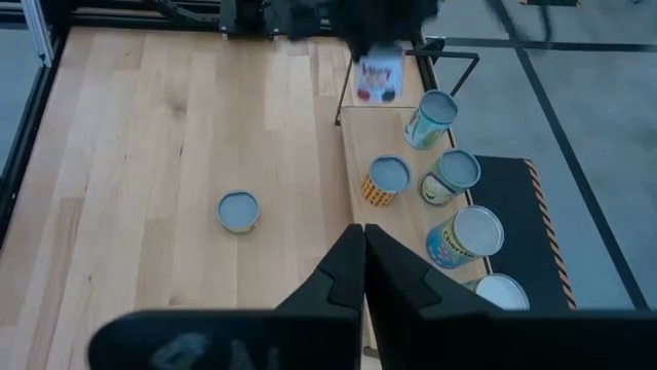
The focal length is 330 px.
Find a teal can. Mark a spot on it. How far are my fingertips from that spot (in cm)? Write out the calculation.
Where the fingertips would meet: at (359, 239), depth ~ 10.9 cm
Teal can: at (436, 111), depth ~ 53.1 cm
Forward = object depth - fingertip depth = 53.1 - 10.9 = 42.2 cm
Right of the fingertips ~ 16.4 cm
Down from the fingertips ~ -13.3 cm
Straight-line distance = sqrt(forward**2 + right**2 + down**2) = sqrt(42.2**2 + 16.4**2 + (-13.3)**2) = 47.2 cm
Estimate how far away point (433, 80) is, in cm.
70.9
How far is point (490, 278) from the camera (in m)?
0.41
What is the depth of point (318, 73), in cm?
69.3
